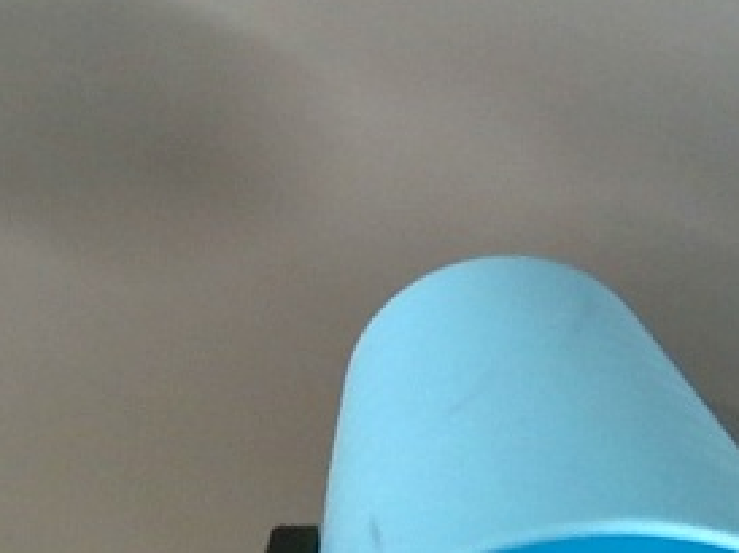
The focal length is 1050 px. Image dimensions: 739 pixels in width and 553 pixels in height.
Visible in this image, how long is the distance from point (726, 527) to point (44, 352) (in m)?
0.276

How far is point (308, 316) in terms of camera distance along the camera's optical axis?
344 millimetres

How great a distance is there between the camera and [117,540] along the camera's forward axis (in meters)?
0.383

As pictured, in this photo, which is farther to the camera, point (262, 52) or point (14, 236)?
point (14, 236)

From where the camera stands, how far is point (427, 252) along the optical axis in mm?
335

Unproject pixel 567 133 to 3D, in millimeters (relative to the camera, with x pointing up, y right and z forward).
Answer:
(44, 61, 318)

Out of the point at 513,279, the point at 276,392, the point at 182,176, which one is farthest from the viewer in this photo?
the point at 276,392

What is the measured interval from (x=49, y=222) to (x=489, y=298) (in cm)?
19.5

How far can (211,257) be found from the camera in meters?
0.333

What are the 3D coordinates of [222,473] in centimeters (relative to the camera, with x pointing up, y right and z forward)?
(-6.9, -5.1, 37.1)

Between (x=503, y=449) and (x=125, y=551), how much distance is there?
0.288 metres

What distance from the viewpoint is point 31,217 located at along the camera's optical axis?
0.324 m

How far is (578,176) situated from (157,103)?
5.13 inches

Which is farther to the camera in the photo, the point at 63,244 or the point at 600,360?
the point at 63,244

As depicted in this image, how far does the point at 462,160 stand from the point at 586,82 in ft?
0.145

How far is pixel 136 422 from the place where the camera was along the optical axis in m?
0.360

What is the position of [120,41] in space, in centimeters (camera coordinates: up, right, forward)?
(6.8, -7.2, 30.1)

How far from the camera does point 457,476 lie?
0.418 ft

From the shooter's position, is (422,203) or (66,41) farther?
(422,203)

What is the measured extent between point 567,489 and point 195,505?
0.278m

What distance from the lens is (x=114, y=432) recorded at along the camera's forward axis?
362 millimetres

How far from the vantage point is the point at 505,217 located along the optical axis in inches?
13.00

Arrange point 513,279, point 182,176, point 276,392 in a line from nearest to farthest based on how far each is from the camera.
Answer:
point 513,279 → point 182,176 → point 276,392
